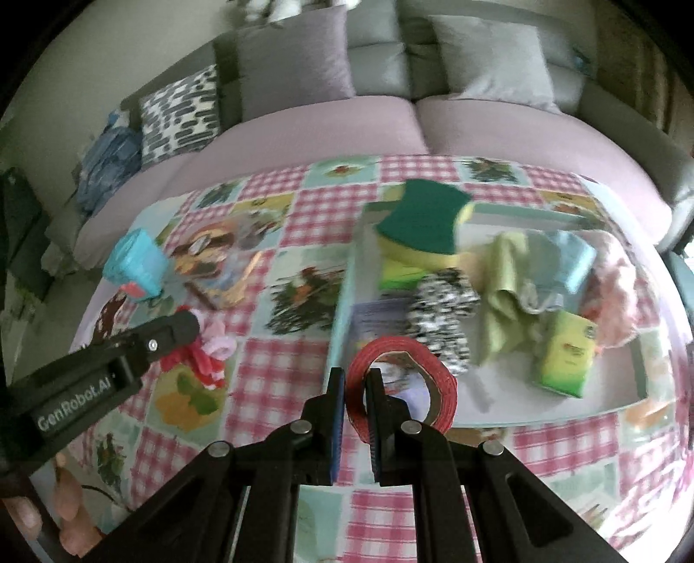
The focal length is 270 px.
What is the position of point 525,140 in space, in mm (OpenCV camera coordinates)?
(384, -367, 411)

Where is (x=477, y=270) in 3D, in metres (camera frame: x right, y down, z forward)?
(0.117, -0.033, 0.228)

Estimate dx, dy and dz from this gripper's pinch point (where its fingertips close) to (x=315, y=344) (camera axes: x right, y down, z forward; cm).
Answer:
(-3.4, -0.1, 11.1)

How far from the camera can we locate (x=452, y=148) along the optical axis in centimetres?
43.6

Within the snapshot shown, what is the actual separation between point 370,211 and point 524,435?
27.7 centimetres

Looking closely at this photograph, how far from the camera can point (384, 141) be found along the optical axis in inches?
18.33

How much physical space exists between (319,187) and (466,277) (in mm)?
274

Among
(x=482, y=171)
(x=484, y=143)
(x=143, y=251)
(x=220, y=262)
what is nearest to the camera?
(x=220, y=262)

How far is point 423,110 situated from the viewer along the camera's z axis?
0.628 meters

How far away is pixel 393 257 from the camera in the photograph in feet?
0.779

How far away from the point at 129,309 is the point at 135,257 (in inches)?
4.44

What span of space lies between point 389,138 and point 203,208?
398 mm

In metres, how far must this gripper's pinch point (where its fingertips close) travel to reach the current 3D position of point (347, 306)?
0.107

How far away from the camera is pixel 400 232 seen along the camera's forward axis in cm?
21.8

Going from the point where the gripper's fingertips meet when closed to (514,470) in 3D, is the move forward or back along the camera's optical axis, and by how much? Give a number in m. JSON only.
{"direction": "back", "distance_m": 0.076}

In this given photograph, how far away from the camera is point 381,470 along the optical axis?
0.064 metres

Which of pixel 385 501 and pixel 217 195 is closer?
pixel 385 501

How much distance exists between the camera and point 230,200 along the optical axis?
41.3 centimetres

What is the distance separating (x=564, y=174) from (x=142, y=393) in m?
0.728

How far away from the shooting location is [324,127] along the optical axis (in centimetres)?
54.3

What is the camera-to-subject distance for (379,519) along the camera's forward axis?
0.484 ft

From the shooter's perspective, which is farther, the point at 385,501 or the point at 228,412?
the point at 228,412

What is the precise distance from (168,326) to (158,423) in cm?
19.6

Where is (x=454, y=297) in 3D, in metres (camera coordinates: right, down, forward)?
(0.078, -0.006, 0.192)

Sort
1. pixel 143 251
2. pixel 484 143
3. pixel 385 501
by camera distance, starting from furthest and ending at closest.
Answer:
pixel 484 143 > pixel 143 251 > pixel 385 501

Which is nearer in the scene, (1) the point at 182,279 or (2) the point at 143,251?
(1) the point at 182,279

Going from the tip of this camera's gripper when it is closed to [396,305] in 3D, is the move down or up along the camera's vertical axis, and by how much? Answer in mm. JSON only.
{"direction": "up", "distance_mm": 37}
